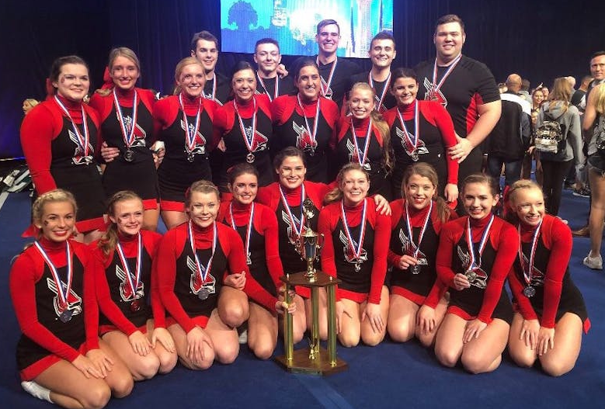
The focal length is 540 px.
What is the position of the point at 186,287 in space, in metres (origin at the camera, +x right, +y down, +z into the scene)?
(-0.62, 0.45, 2.92)

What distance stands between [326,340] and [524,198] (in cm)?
136

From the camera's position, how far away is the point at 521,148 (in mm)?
6122

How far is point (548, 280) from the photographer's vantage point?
9.06 feet

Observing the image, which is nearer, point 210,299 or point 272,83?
point 210,299

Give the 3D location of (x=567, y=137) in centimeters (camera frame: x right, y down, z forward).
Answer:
(260, -66, 535)

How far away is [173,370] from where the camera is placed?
110 inches

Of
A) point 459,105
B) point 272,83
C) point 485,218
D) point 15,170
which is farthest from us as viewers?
point 15,170

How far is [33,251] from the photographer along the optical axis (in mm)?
2443

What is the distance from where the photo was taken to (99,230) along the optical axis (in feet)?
10.1

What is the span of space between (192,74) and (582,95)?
5.93 meters

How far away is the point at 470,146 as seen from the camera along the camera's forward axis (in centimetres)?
342

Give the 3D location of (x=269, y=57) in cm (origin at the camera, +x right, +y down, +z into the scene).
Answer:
(-24, -107, 395)

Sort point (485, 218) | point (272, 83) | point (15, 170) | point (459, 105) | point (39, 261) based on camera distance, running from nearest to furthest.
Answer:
point (39, 261) → point (485, 218) → point (459, 105) → point (272, 83) → point (15, 170)

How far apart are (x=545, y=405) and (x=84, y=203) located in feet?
8.22

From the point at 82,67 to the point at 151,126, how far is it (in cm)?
50

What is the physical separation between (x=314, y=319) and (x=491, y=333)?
3.01 feet

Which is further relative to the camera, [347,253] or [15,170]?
[15,170]

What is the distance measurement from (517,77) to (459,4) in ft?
23.3

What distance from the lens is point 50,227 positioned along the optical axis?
7.98ft

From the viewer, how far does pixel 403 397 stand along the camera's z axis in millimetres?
2496

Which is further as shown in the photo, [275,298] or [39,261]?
[275,298]

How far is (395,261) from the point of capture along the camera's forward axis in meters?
3.25
